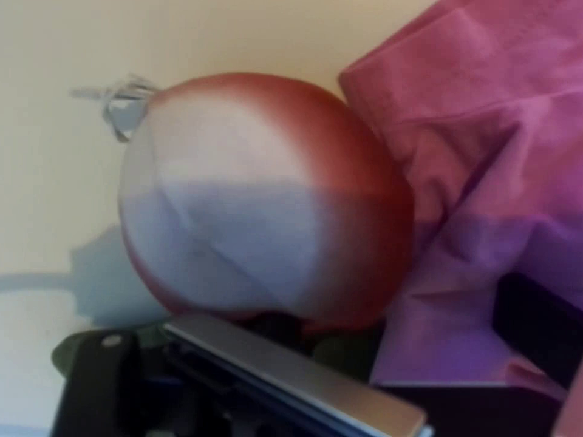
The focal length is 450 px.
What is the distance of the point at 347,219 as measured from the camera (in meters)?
0.121

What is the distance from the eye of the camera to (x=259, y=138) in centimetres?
11.7

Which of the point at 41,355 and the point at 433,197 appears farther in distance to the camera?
the point at 41,355

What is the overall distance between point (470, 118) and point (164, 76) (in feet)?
0.315

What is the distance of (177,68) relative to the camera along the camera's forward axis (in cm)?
14.3

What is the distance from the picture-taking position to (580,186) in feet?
0.423

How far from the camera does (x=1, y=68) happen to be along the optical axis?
0.149m

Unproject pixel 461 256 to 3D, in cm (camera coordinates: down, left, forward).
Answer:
(1.2, -5.2, 13.5)

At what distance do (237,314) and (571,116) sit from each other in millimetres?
111

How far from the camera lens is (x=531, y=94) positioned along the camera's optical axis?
0.127m

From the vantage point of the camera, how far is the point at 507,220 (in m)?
0.131

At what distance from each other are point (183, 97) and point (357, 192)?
5.3cm

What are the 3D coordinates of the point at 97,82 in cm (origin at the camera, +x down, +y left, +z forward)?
(-4.4, 6.3, 14.7)

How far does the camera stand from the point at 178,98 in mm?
121

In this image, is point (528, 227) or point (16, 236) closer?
point (528, 227)

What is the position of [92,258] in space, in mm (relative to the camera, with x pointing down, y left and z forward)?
(15, 74, 169)

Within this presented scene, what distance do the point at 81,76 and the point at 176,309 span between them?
0.082 meters

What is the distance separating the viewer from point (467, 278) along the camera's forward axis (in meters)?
0.136

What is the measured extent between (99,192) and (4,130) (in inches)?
1.45

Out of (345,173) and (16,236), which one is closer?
(345,173)

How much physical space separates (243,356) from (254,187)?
1.72 inches
